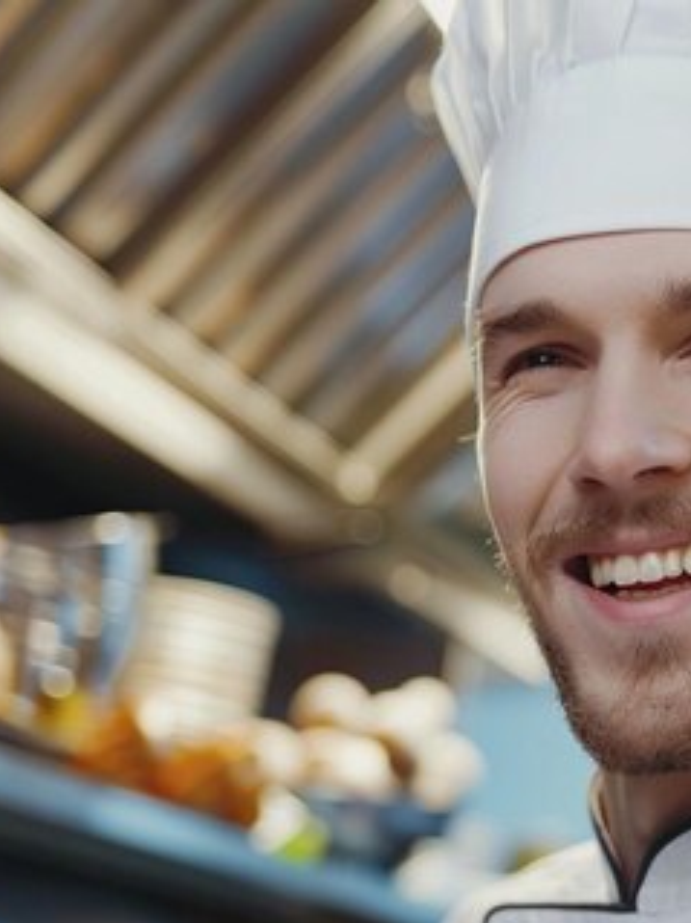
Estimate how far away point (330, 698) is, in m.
2.675
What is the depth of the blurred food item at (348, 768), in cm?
254.3
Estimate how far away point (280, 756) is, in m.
2.463
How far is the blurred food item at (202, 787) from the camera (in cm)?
219.1
